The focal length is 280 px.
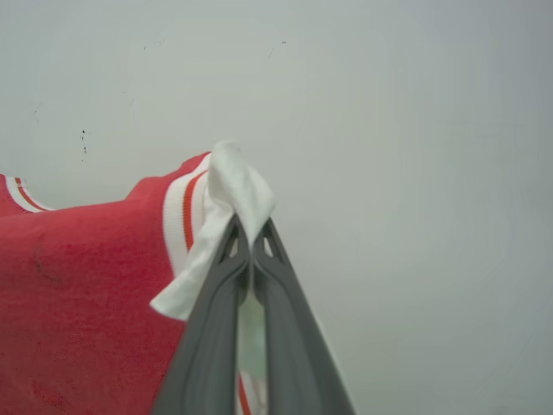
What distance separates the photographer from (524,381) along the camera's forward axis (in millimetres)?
459

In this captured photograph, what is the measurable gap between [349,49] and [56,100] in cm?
43.9

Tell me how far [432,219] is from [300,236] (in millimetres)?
185

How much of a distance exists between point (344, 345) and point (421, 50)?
16.96 inches

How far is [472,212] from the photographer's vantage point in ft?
1.355

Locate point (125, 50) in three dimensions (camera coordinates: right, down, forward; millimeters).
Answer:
(-219, -229, 380)

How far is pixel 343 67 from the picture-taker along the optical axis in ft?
1.252

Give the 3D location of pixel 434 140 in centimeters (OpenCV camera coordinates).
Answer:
(20.8, -8.9, 38.9)

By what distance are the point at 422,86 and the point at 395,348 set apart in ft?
1.256

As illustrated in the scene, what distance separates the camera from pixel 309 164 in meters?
0.407

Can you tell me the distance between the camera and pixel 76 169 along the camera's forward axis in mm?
413

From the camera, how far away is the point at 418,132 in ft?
1.277

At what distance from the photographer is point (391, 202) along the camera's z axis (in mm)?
413

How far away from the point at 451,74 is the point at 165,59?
37.7 centimetres

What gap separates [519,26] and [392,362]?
0.464 metres

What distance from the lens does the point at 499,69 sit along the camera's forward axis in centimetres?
32.6

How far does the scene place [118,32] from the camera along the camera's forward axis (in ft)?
1.231

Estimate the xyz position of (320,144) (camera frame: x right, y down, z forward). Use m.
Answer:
(0.061, -0.089, 0.402)
